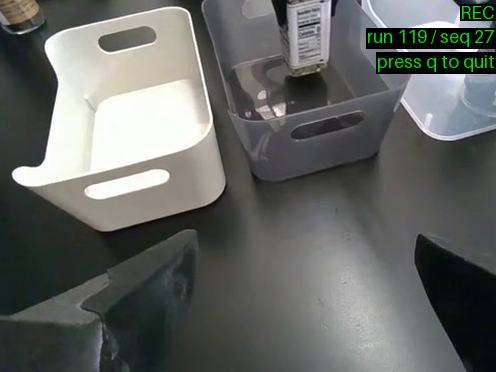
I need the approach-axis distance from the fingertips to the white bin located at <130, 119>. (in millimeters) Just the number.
269
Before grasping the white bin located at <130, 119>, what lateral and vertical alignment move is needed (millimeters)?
171 left, 0 up
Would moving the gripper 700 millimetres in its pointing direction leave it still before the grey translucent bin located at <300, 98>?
No.
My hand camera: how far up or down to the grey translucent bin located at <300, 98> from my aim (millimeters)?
21 up
